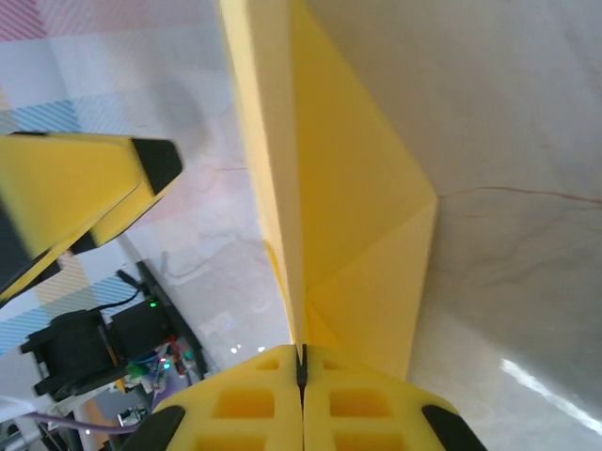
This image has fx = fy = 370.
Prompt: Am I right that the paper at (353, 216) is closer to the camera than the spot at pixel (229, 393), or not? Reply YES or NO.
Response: NO

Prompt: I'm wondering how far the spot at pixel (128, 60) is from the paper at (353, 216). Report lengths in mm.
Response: The vector from the paper at (353, 216) to the spot at pixel (128, 60) has a length of 213 mm.

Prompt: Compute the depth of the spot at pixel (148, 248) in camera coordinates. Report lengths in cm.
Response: The distance between the lens and the spot at pixel (148, 248) is 44.7 cm.

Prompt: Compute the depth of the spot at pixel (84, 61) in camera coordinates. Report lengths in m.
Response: From the lens, the spot at pixel (84, 61) is about 0.352 m away.

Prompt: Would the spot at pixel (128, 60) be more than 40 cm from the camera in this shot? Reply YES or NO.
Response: NO

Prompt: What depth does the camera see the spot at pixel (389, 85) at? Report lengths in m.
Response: In this image, the depth of the spot at pixel (389, 85) is roughly 0.084 m.

